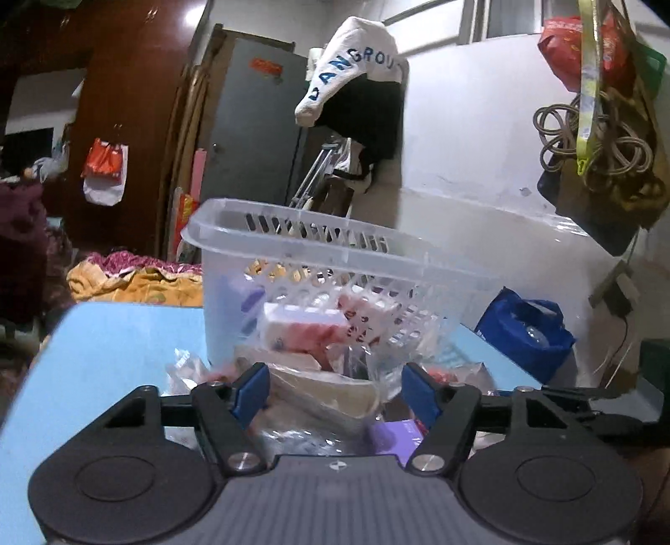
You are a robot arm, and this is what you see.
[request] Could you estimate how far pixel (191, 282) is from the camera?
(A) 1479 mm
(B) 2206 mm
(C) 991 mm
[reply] C
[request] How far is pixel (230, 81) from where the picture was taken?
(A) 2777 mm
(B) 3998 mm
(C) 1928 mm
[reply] C
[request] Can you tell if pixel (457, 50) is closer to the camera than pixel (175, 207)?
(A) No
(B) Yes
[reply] B
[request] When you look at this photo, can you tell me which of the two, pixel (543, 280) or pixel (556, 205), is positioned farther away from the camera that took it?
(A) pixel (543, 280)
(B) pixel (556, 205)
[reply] A
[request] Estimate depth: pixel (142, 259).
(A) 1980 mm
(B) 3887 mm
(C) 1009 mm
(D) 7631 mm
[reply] C
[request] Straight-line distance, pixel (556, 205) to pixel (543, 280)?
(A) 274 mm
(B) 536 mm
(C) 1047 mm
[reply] A
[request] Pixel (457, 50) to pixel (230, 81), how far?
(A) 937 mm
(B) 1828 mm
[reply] B
